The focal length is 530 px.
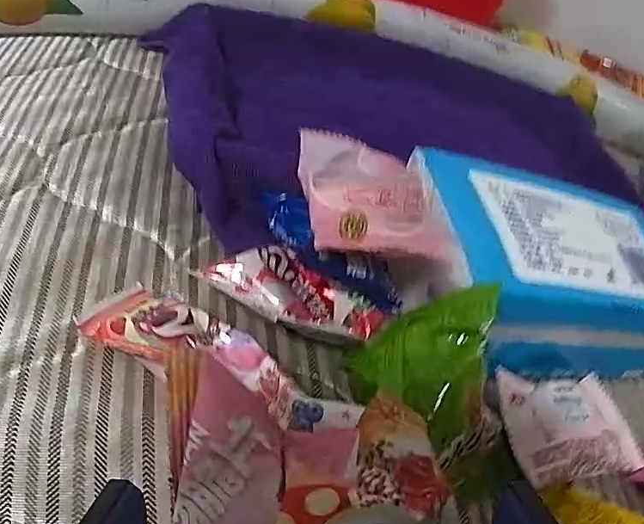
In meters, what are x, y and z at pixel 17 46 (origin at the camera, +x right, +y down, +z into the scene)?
(-0.230, -0.176, 0.335)

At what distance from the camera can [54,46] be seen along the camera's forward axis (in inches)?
13.55

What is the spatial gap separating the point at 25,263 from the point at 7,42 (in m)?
0.25

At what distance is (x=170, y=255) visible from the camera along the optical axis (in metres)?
0.23

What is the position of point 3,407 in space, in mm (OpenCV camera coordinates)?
(-111, 46, 154)

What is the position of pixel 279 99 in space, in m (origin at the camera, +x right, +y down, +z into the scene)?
(-0.028, -0.110, 0.344)

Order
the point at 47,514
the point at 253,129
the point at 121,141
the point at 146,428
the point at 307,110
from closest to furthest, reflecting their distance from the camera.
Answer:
the point at 47,514 → the point at 146,428 → the point at 121,141 → the point at 253,129 → the point at 307,110

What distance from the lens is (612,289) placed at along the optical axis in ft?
0.67

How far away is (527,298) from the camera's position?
186 millimetres

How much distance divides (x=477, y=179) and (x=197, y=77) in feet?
0.51

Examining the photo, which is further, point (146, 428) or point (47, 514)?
point (146, 428)

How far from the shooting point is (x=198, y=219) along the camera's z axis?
9.71 inches

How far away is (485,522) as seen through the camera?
0.17m

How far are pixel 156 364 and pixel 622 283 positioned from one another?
19.8 centimetres

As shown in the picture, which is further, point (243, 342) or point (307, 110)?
point (307, 110)

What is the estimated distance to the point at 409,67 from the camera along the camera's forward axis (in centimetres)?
41.4

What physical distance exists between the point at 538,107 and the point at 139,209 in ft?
1.21

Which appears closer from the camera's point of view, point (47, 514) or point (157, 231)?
point (47, 514)

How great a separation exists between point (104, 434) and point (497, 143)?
0.35 m

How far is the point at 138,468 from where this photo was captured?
154mm

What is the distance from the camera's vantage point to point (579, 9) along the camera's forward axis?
0.57 meters

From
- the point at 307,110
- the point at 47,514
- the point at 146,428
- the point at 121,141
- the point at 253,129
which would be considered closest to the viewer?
the point at 47,514

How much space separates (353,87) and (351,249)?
24.5cm
